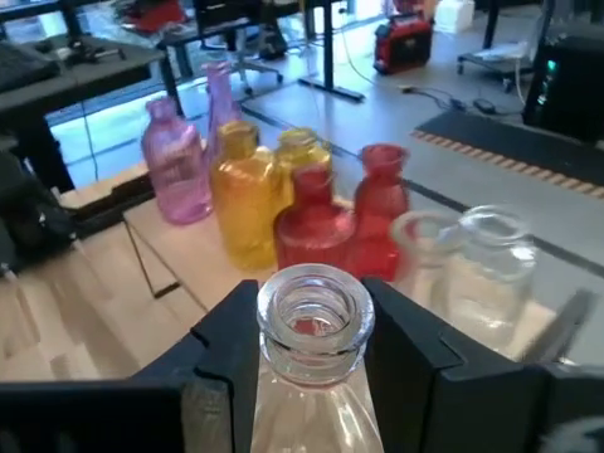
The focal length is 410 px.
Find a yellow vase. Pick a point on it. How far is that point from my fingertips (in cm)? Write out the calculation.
Where the fingertips would meet: at (309, 297), depth ≈ 10.9 cm
Yellow vase: at (246, 174), depth ≈ 33.0 cm
Ahead = object depth − fingertip depth = 33.0 − 10.9 = 22.1 cm
Right of the fingertips ≈ -3.0 cm
Down from the fingertips ≈ -6.2 cm
Total distance = √(ahead² + right² + down²) = √(22.1² + (-3.0)² + (-6.2)²) = 23.1 cm
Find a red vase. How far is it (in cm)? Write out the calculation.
Position in the image: (313, 225)
Edges: (277, 217), (352, 217)
Size in pixels = 352 − 277 = 75 px
Physical size ≈ 5.2 cm
Depth = focal length × physical size / size in pixels = 410 × 5.2 / 75 = 28.4 cm
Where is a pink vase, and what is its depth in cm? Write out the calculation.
Position in the image: (170, 140)
Edges: (158, 100), (193, 221)
Size in pixels = √((193 − 158)² + (221 − 100)²) = 126 px
Physical size ≈ 12.9 cm
Depth = focal length × physical size / size in pixels = 410 × 12.9 / 126 = 42.0 cm
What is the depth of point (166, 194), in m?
0.429
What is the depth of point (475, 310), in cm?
26.4
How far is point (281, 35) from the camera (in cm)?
394.4
